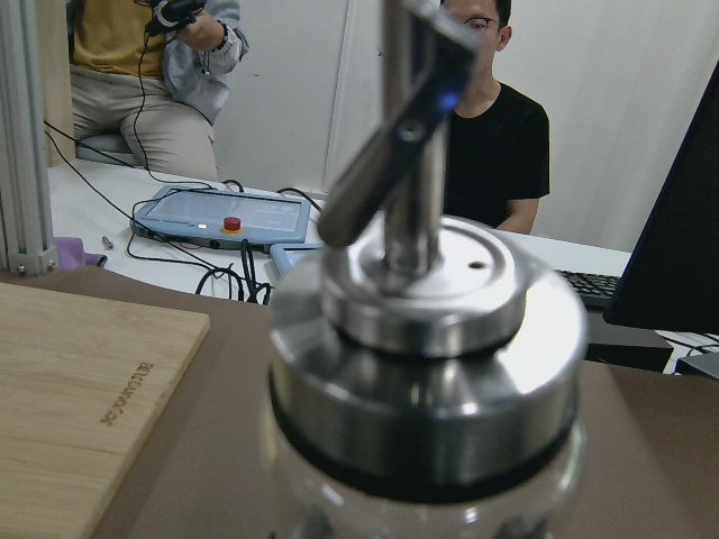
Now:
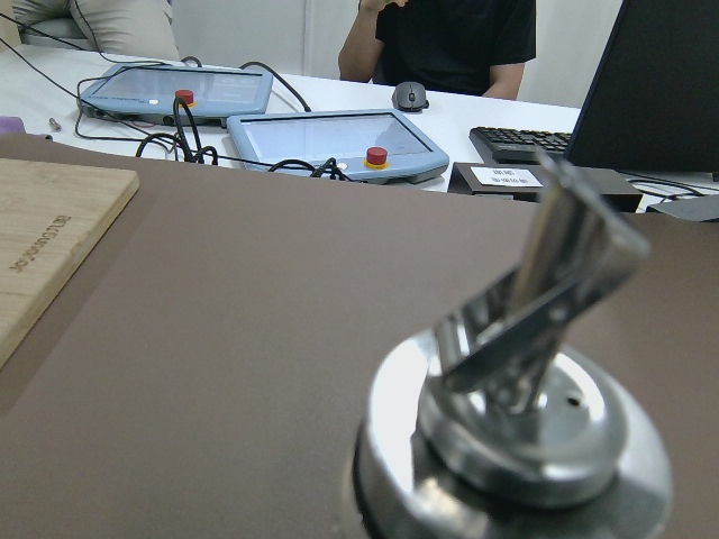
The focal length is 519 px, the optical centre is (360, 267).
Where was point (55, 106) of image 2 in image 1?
[107, 223]
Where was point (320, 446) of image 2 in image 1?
out of view
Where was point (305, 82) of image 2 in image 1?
hidden
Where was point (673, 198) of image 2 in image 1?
[701, 349]
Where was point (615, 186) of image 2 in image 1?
[643, 340]
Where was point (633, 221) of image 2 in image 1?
[675, 383]
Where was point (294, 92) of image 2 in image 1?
hidden
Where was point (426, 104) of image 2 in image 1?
hidden
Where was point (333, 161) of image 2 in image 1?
hidden
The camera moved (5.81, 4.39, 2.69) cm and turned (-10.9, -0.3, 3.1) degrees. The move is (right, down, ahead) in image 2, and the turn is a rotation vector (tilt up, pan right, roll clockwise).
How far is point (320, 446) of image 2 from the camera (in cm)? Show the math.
Same point in image 1: out of view, so can't triangulate
Depth by eye ≈ 27.0 cm
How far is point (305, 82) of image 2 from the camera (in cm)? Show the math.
Same point in image 1: hidden, so can't triangulate
Depth by eye ≈ 108.9 cm
